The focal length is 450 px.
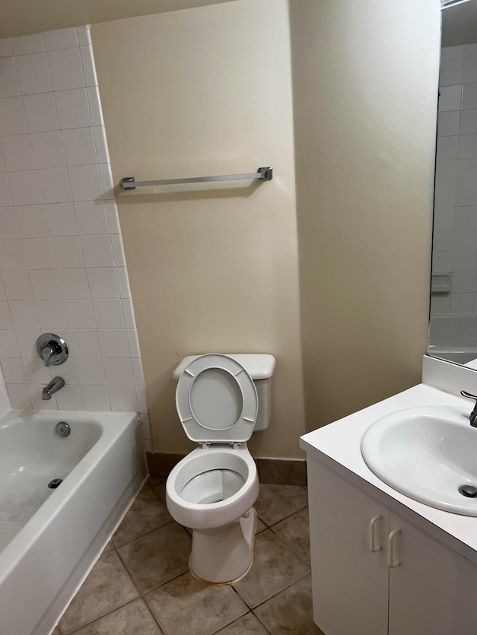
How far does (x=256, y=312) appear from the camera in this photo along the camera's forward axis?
83.3 inches

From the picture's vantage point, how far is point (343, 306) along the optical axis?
190 cm

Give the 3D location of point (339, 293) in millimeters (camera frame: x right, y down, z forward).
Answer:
(430, -103, 1896)

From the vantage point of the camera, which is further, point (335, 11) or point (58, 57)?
point (58, 57)

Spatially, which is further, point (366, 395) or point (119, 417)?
point (119, 417)

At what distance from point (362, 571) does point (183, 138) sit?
5.76 ft

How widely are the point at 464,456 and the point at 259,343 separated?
1.04 m

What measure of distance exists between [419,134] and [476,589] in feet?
4.42

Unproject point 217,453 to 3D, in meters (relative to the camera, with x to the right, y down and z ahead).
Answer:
(-0.09, 0.61, 1.99)

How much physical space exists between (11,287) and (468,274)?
2.10m

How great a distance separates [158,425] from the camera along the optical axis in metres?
2.40

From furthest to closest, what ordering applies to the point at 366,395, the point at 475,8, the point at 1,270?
the point at 1,270, the point at 366,395, the point at 475,8

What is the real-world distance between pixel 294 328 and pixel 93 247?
1.04m

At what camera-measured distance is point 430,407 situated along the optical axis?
145cm

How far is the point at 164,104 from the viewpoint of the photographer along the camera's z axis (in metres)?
1.93

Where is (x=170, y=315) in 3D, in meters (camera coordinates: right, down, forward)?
(-0.34, -0.01, 2.20)

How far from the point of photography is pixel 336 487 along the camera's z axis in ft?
4.20

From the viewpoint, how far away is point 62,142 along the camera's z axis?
204 centimetres

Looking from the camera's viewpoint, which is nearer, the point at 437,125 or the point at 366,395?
the point at 437,125

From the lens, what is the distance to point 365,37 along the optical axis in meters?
1.57

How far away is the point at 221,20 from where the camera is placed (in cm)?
179

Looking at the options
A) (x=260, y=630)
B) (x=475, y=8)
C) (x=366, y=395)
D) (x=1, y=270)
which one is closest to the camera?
(x=475, y=8)

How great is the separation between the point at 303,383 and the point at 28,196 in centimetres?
160
